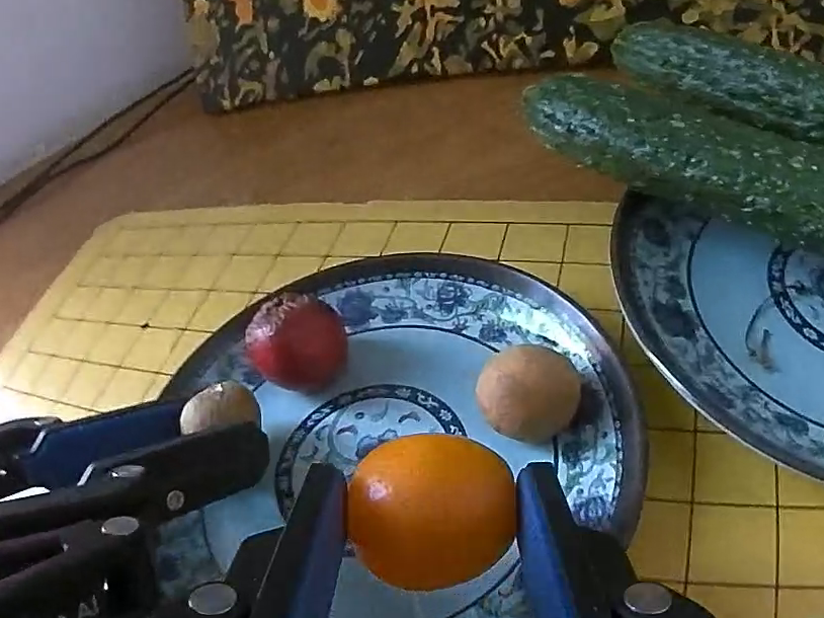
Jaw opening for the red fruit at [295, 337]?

~0.031 meters.

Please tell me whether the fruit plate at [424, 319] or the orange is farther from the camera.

The fruit plate.

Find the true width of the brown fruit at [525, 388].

~0.026 meters.

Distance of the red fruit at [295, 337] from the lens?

~0.178 meters.

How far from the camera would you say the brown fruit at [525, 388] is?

~0.152 meters.

